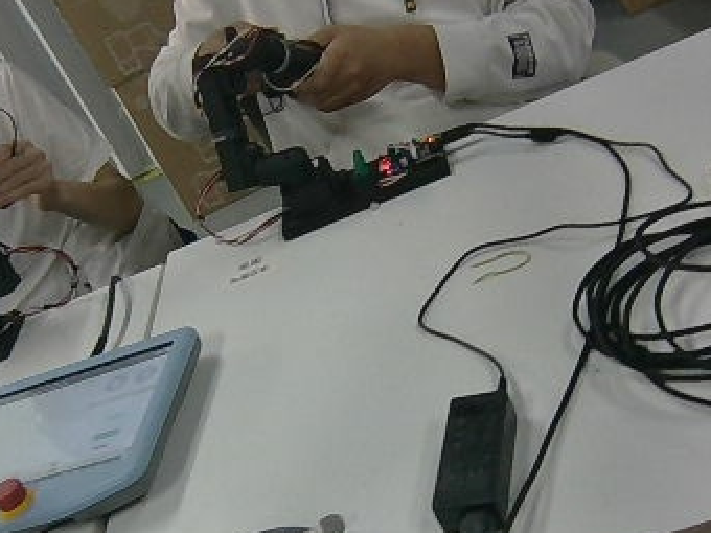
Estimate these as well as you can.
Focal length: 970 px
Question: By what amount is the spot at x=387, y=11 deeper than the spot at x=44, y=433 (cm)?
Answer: 41.6 centimetres

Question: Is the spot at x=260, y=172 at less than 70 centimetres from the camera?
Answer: nope

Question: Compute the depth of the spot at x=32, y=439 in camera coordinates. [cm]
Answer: 91.2 centimetres

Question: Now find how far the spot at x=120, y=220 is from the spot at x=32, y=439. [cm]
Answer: 63.8 centimetres

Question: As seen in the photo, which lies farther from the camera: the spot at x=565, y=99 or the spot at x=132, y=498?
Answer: the spot at x=565, y=99

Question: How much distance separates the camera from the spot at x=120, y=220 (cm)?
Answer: 150.3 centimetres

